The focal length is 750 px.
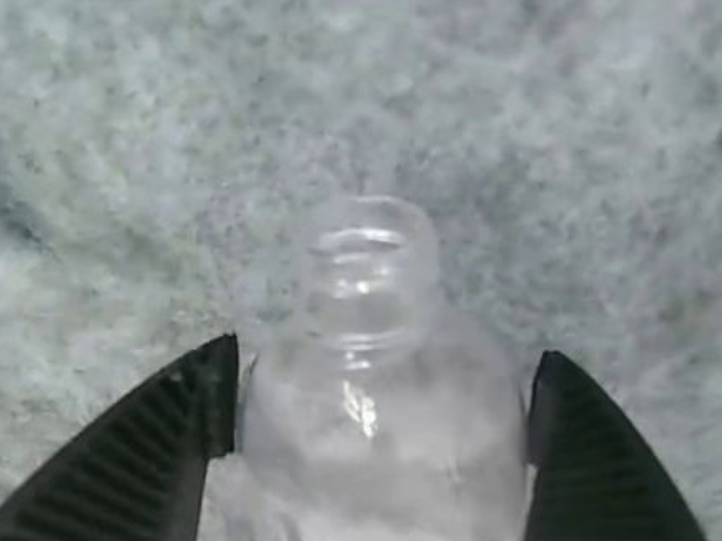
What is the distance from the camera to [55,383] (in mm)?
143

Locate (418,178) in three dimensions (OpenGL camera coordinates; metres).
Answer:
(0.009, 0.015, -0.123)

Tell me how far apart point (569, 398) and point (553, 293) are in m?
0.024

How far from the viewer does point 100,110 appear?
0.393 feet

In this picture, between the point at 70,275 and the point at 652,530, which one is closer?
the point at 652,530

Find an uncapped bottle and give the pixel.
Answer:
(361, 293)

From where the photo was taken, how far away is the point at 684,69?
0.368ft

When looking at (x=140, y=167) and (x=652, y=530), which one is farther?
(x=140, y=167)

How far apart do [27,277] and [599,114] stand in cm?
10.1

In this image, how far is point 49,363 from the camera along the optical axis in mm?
141

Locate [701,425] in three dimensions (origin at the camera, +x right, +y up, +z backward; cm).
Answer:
(6.1, -2.8, -14.0)

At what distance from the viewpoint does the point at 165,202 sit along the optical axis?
12.7 centimetres

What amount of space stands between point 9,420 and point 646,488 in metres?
0.118

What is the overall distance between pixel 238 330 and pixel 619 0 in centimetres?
8.3

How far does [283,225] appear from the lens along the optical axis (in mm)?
128

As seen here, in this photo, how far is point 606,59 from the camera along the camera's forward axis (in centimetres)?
11.2

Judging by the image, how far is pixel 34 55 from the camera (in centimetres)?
11.6
